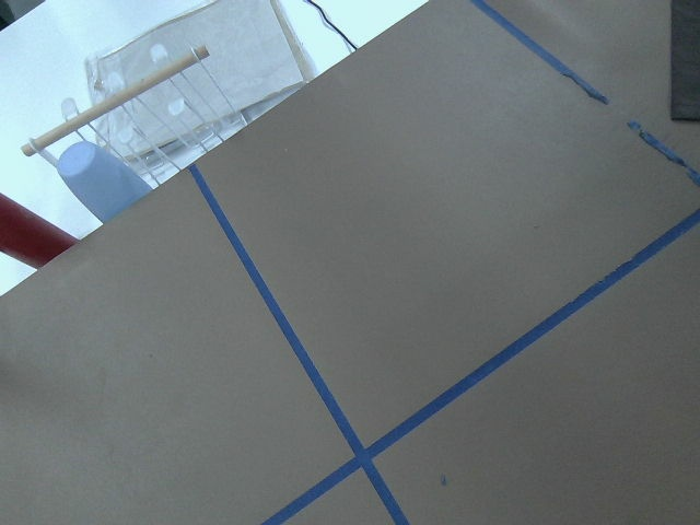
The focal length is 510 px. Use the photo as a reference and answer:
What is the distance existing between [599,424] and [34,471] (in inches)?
21.69

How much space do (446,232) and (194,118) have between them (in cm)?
44.5

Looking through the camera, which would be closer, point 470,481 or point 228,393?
point 470,481

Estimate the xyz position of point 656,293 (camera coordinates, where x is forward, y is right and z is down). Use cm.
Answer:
(44.8, 27.0, 2.5)

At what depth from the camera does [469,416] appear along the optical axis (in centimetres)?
44.7

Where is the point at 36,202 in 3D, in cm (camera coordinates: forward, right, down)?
(81.0, -50.1, -10.0)

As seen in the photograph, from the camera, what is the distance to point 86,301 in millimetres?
590

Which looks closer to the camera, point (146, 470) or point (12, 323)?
point (146, 470)

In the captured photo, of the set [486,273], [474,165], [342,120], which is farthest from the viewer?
[342,120]

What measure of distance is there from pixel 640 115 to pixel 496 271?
0.729 ft

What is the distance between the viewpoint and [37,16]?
1002 millimetres

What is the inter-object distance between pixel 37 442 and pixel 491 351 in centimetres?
47.8

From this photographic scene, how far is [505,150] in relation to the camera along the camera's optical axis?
53.6 centimetres

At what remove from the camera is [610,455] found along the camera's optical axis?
0.411 metres

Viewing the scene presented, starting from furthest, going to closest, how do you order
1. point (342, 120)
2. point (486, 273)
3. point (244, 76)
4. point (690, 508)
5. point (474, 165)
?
point (244, 76) → point (342, 120) → point (474, 165) → point (486, 273) → point (690, 508)

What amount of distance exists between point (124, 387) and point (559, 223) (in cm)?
47.5

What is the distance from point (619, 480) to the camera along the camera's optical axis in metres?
0.403

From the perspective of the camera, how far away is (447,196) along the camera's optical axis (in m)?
0.532

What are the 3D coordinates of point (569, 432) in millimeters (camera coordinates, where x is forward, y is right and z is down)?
(424, 182, 139)

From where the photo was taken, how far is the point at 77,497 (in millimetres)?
504

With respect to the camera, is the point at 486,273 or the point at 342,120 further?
the point at 342,120

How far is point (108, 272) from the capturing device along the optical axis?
59.8 centimetres

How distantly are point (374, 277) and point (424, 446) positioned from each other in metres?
0.168
